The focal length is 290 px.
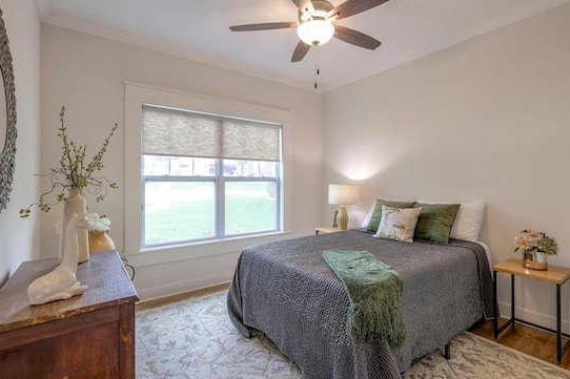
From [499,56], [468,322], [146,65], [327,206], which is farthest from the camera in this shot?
[327,206]

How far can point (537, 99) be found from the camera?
2290mm

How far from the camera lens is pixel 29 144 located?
2.03 metres

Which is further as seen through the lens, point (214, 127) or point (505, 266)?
point (214, 127)

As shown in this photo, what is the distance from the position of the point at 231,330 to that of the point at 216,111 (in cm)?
232

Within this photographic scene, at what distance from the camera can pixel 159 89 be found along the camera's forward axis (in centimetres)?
304

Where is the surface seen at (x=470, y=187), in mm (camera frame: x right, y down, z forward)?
(1824, -22, 2733)

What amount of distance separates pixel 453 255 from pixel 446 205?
2.30 ft

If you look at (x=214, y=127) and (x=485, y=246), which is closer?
(x=485, y=246)

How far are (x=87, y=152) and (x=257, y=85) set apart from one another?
6.72ft

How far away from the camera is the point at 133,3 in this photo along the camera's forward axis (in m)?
2.37

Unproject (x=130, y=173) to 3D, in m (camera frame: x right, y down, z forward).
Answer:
(-1.54, -0.16, 2.94)

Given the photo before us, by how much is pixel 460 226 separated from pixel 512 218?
0.42m

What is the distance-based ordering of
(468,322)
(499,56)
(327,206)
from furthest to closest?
1. (327,206)
2. (499,56)
3. (468,322)

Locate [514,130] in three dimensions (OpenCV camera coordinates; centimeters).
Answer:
(203, -52, 243)

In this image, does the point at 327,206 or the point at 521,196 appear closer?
the point at 521,196

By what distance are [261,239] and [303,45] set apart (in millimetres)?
2417

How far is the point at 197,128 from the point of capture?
131 inches

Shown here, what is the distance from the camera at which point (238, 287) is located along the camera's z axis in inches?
95.6

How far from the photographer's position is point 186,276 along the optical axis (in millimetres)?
3272

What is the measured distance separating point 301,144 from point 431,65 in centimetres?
193

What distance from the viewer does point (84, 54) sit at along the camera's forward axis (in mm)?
2716

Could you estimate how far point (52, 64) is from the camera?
2.57 m
